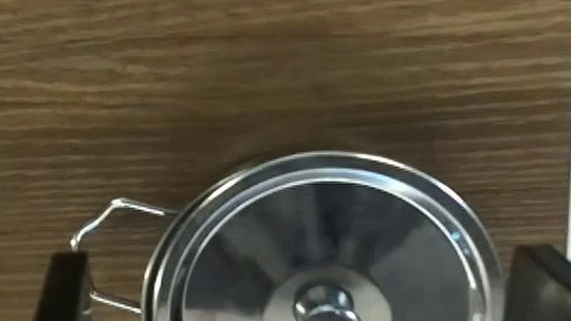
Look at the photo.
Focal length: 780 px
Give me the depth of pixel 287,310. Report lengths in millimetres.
237 millimetres.
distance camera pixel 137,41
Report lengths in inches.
9.4 inches.
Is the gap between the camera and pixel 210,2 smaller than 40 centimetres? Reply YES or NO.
YES.
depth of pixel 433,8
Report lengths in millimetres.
236 millimetres.
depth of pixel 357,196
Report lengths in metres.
0.227 metres.
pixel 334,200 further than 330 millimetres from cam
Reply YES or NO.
NO.
